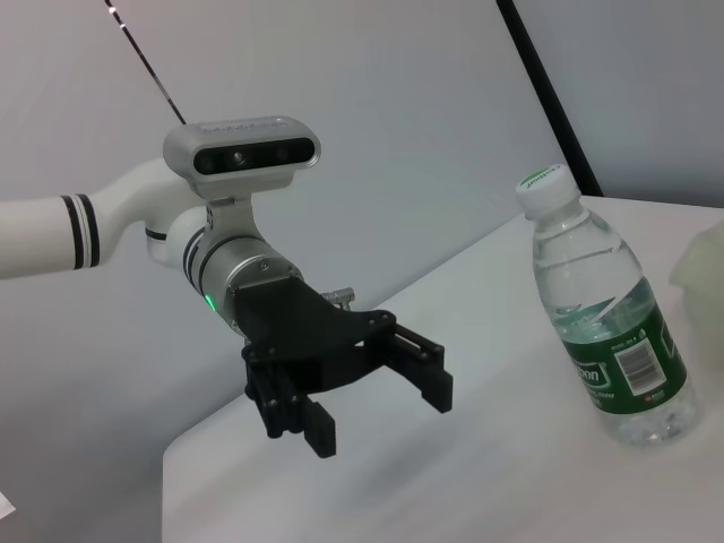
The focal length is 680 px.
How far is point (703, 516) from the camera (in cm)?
35.4
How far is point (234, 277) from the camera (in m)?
0.43
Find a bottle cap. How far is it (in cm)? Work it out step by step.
Location: (549, 189)
Edge pixels: (520, 203), (572, 178)
Span in the image = √((572 − 520)² + (203 − 178)²) = 58 px
Physical span ≈ 3.1 cm
Depth = focal length × physical span / span in the image = 680 × 3.1 / 58 = 36.3 cm
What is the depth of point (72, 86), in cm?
72.1
